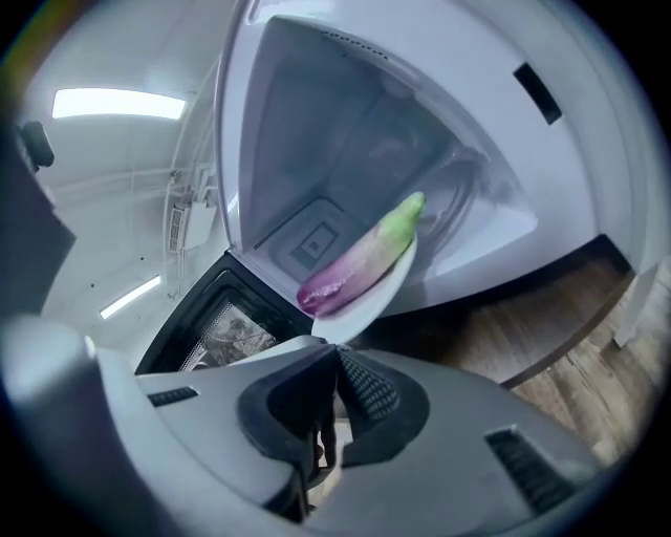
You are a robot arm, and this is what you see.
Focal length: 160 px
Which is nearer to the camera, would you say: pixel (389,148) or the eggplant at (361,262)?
eggplant at (361,262)
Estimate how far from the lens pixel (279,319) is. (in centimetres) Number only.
24.8
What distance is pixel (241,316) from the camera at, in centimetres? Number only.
23.5
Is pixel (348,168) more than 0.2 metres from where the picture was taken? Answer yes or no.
yes
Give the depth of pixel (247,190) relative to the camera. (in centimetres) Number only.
14.5
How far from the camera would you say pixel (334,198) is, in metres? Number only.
0.385
